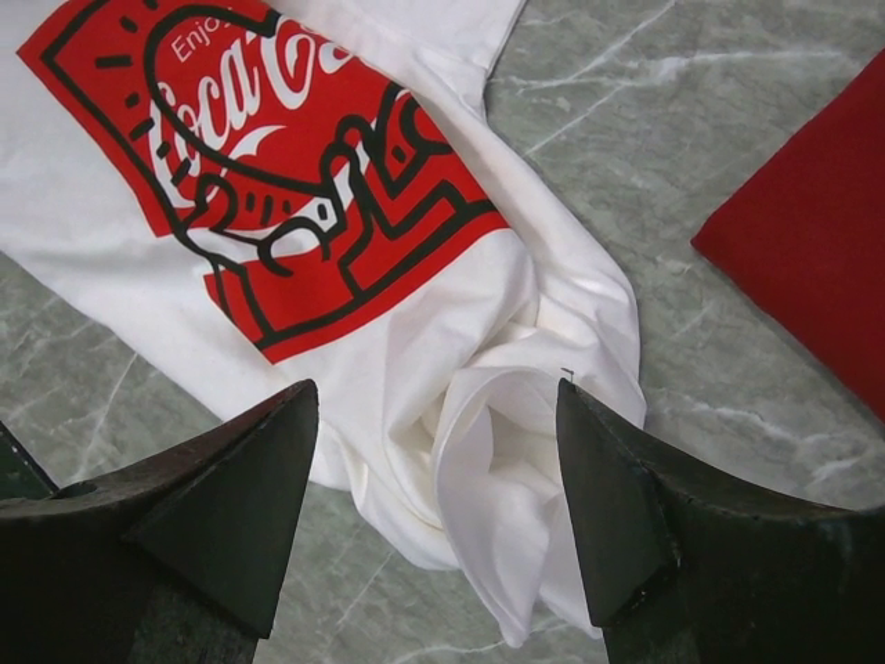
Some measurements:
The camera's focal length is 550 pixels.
Prompt: graphic visible?
Response: yes

